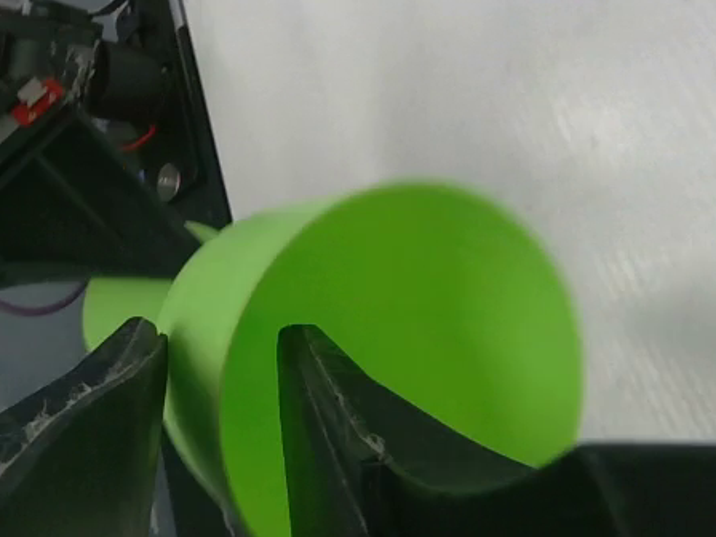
What is the true 3D distance from the spot at pixel column 712, row 258 to the spot at pixel column 437, row 461?
A) 26.4 centimeters
B) 50.2 centimeters
A
Need depth of the spot at pixel column 712, row 258 from the camera.
A) 30.3 centimeters
B) 18.3 centimeters
C) 11.0 centimeters
A
Any idea how far the spot at pixel column 128, row 11 is from the spot at pixel column 251, row 181?
A) 22.3 centimeters
B) 75.6 centimeters
C) 41.0 centimeters
D) 139.3 centimeters
A
Say whether the spot at pixel column 691, row 425 is located less than 66 centimeters from the camera that shot this.
A) Yes
B) No
A
Work out how far the spot at pixel column 437, row 461 is from the camera's viewpoint.
A) 3.5 centimeters
B) 35.4 centimeters
C) 7.6 centimeters
D) 16.4 centimeters
C
Camera distance of the spot at pixel column 401, row 13?
A) 64.5 centimeters
B) 103.1 centimeters
C) 25.3 centimeters
D) 40.4 centimeters
D
